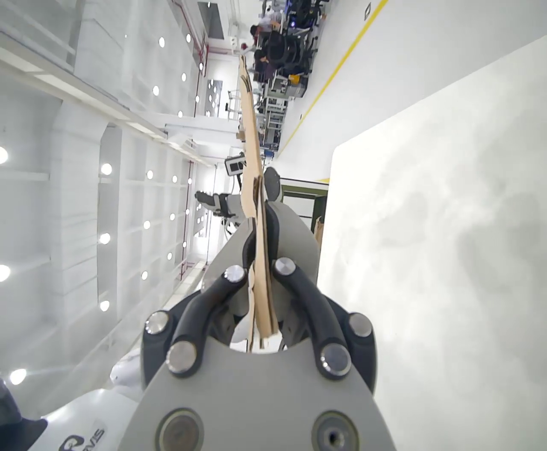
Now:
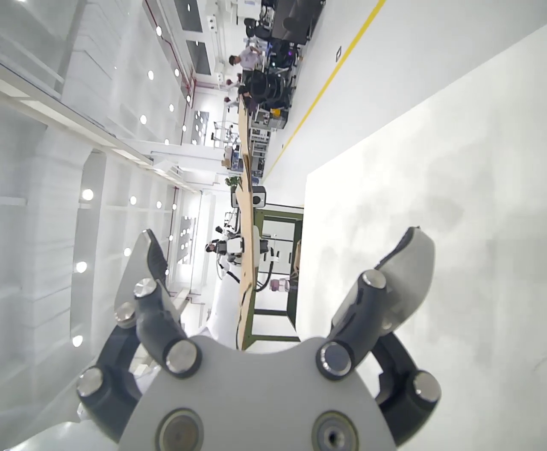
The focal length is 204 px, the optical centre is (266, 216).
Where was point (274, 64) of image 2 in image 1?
[293, 24]
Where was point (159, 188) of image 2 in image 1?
[174, 163]
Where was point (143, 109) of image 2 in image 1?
[156, 79]
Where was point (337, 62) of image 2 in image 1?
[366, 20]
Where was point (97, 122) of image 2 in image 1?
[111, 94]
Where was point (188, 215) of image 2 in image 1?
[203, 189]
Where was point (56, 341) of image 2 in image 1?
[85, 306]
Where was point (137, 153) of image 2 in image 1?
[151, 126]
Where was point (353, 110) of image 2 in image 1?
[380, 76]
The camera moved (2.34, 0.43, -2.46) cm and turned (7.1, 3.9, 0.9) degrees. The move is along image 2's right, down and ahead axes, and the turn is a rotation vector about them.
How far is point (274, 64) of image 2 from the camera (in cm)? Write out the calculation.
In image 1: (293, 24)
Lens distortion: too large to triangulate
Depth ~ 408.4 cm
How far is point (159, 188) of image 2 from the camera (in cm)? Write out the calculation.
In image 1: (174, 163)
Lens distortion: small
With the camera's turn undone = (174, 163) rotated by (-7.1, -3.9, -0.9) degrees = (159, 190)
Disparity in y = 190 - 188 = 2 px, too small to triangulate
Depth ~ 696.2 cm
